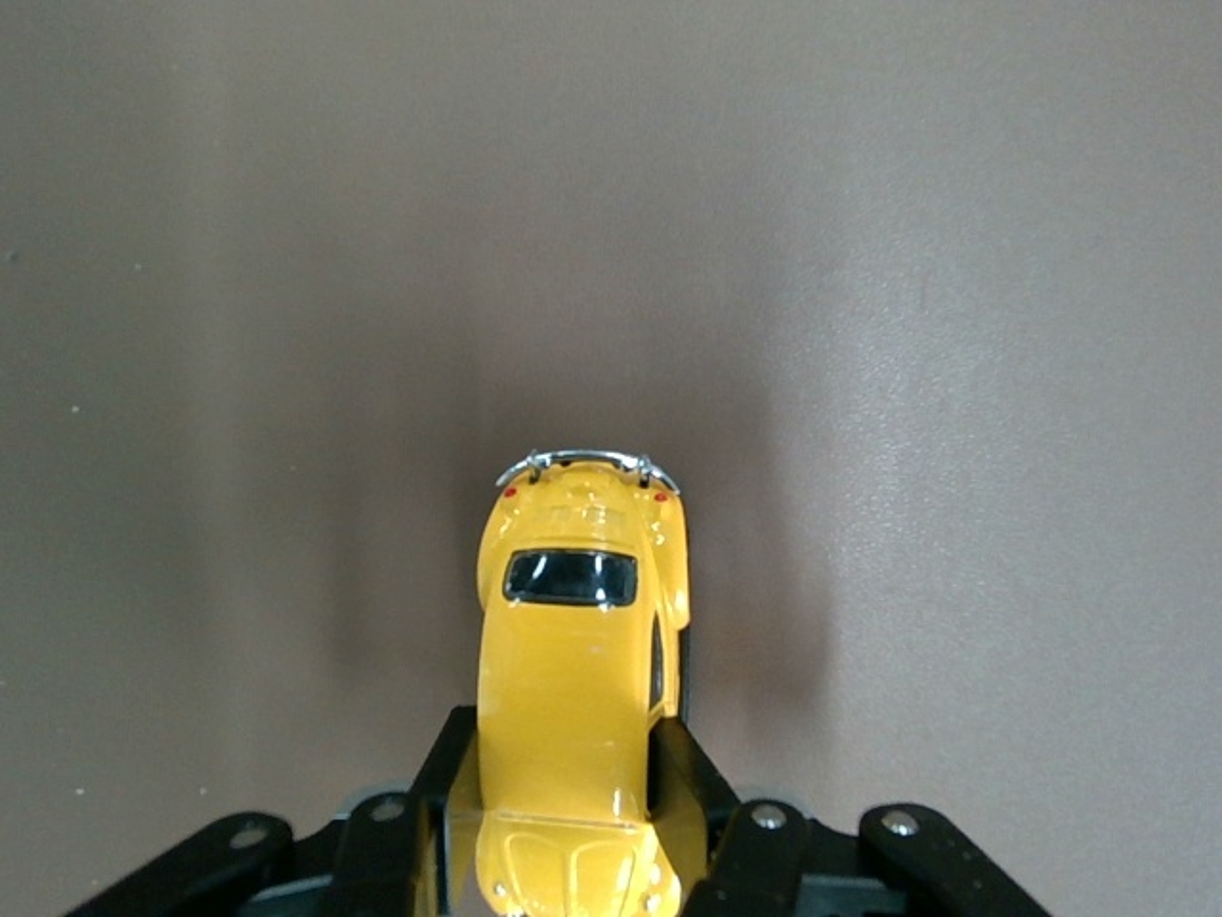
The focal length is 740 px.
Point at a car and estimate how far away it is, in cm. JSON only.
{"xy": [583, 549], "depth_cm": 13.7}
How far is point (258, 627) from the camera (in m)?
0.18
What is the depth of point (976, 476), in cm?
15.8
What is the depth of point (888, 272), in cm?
15.7
